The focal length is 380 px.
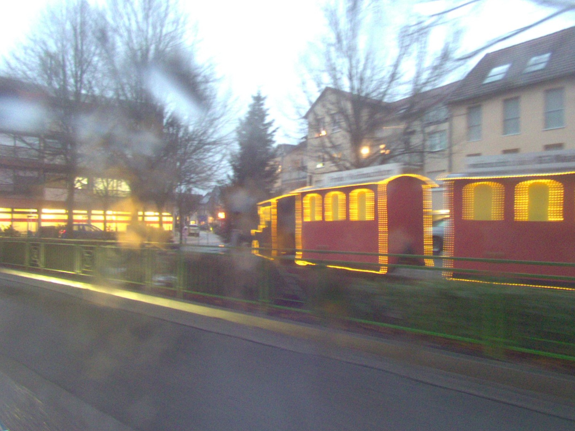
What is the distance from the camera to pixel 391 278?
867cm

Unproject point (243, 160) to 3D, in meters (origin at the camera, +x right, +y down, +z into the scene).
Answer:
(-2.06, -2.55, 17.75)

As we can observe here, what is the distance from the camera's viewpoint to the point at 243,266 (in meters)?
6.27

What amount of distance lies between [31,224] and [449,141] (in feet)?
102

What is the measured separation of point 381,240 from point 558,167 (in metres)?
3.35

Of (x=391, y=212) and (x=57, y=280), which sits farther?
(x=57, y=280)

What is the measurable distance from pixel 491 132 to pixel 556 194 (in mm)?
18117

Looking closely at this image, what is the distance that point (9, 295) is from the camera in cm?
754

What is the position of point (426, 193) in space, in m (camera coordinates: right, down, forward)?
(3.20, -0.49, 8.84)

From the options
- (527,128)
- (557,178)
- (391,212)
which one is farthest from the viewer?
(527,128)

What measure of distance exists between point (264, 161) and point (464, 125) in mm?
13597

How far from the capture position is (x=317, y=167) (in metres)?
34.2

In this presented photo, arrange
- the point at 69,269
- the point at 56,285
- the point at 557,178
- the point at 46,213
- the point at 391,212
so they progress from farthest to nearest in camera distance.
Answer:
the point at 46,213 → the point at 69,269 → the point at 56,285 → the point at 391,212 → the point at 557,178

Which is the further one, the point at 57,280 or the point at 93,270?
the point at 93,270

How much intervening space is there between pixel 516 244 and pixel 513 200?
0.75 m

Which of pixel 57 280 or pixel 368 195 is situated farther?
pixel 57 280

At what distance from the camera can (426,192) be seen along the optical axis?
8858mm

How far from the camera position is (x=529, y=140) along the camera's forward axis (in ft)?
69.2

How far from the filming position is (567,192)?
21.0 feet

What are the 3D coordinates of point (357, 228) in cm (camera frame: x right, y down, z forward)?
(156, 28, 857)

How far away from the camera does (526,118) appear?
69.4 ft

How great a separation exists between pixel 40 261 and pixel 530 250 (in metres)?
11.8

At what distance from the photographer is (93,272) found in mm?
9598
